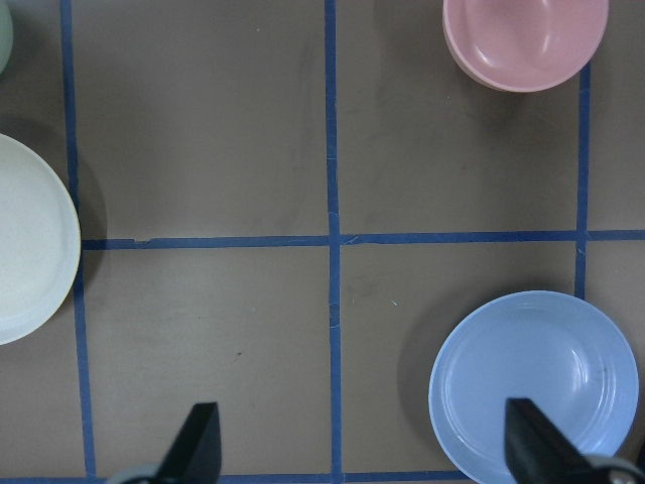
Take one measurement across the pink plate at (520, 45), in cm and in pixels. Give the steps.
Real span ≈ 12.4 cm
Edge pixels: (448, 45), (598, 45)
Span in pixels = 598 - 448 = 150 px
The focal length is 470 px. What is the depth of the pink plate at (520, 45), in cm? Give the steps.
Distance from the camera = focal length × real span / span in pixels = 470 × 12.4 / 150 = 38.9 cm
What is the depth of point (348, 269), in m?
0.45
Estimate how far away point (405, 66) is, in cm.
43.6
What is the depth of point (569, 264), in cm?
45.5
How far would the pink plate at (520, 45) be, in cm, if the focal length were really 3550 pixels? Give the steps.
Distance from the camera = focal length × real span / span in pixels = 3550 × 12.4 / 150 = 293.5 cm
